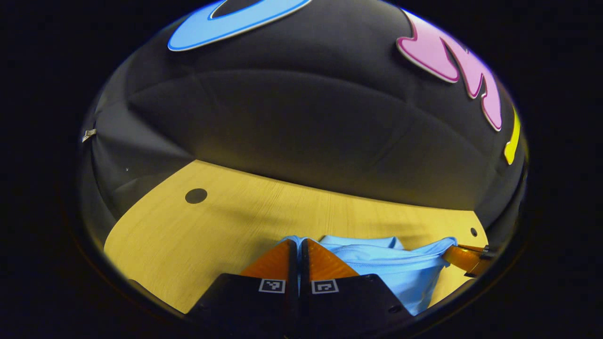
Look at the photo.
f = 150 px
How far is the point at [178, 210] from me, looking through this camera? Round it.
22 centimetres
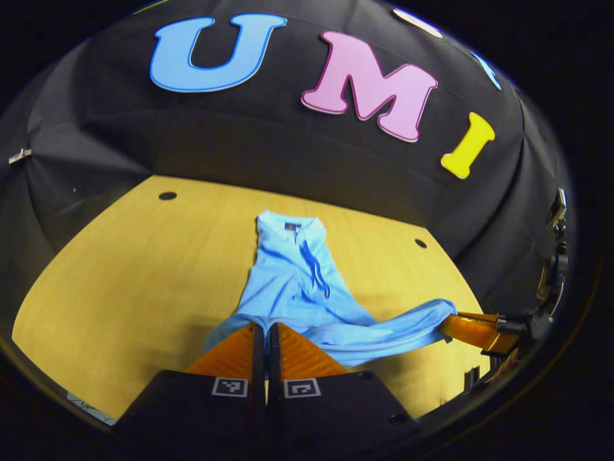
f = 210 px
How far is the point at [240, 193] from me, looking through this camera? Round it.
59 centimetres
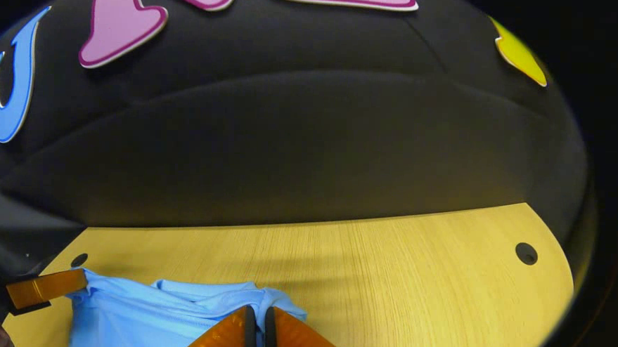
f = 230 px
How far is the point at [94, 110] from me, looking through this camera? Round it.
18 centimetres
